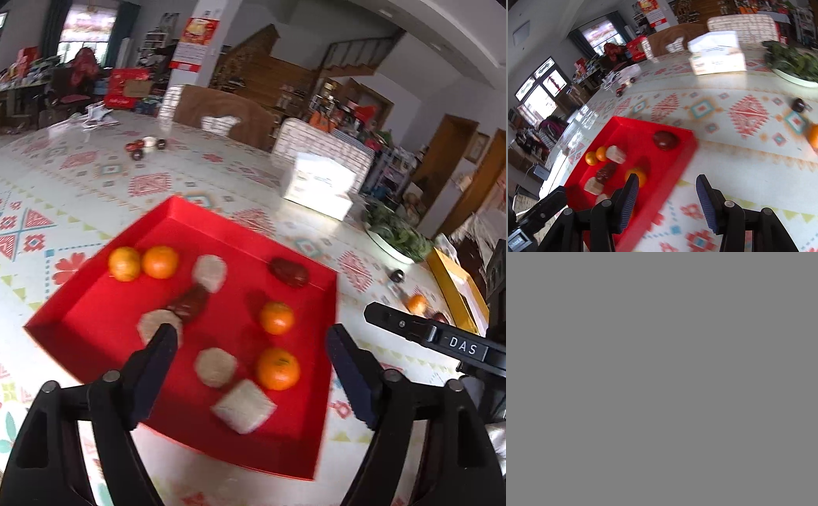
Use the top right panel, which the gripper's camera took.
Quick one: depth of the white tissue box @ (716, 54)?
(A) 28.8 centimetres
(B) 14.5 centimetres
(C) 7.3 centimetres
(A) 28.8 centimetres
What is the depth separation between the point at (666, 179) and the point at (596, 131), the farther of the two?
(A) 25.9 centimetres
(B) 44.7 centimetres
(A) 25.9 centimetres
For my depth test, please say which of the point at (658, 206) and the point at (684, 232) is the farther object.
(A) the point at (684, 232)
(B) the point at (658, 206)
(B) the point at (658, 206)
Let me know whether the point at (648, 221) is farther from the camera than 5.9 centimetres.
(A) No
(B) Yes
(B) Yes
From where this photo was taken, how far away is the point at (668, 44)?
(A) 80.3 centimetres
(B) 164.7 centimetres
(A) 80.3 centimetres
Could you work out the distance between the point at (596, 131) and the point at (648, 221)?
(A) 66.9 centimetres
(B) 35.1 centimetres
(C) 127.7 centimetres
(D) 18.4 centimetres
(B) 35.1 centimetres
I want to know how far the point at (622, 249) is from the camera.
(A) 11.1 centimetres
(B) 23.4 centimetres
(A) 11.1 centimetres
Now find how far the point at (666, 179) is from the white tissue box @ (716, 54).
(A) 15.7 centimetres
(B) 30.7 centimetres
(B) 30.7 centimetres
